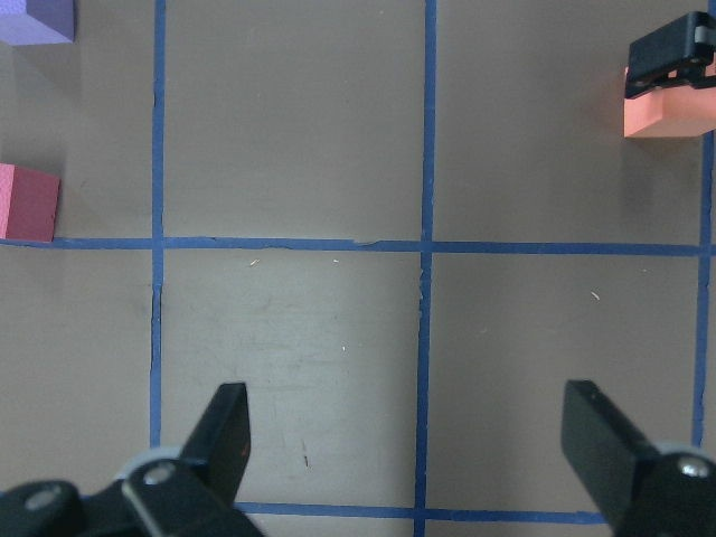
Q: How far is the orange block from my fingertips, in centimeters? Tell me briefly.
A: It's 35.0 centimeters.
